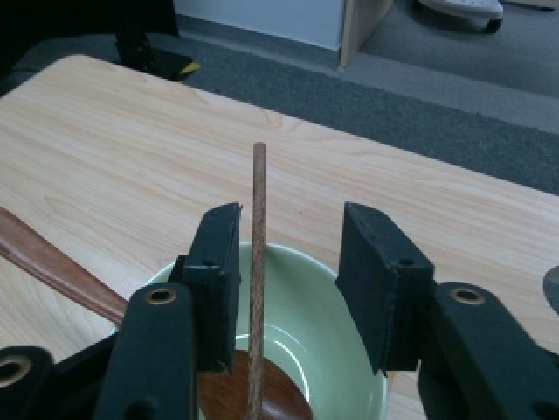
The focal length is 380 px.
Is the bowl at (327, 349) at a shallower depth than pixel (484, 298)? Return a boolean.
false

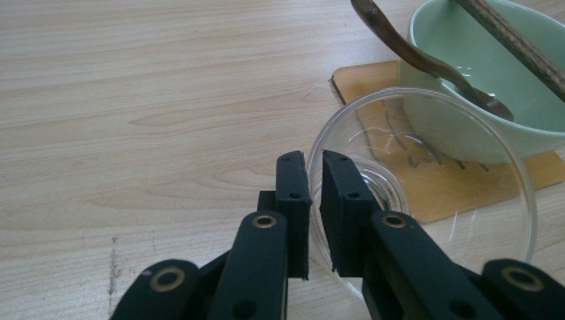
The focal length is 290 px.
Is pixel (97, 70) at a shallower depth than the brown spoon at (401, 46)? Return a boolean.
false

